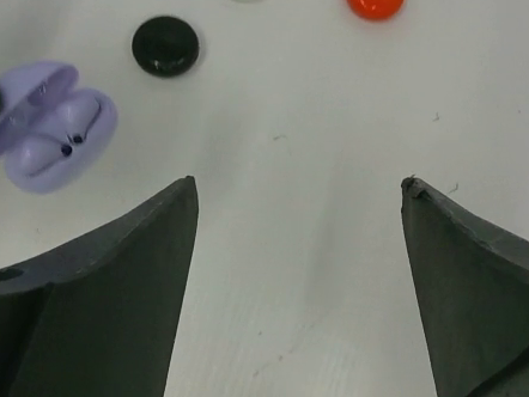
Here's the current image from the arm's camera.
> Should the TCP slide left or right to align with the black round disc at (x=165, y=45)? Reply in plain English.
From what I can see, left.
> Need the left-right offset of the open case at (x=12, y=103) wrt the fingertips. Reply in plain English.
Roughly 10.3 centimeters to the left.
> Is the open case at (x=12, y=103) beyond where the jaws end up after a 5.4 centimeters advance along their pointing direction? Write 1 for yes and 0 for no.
0
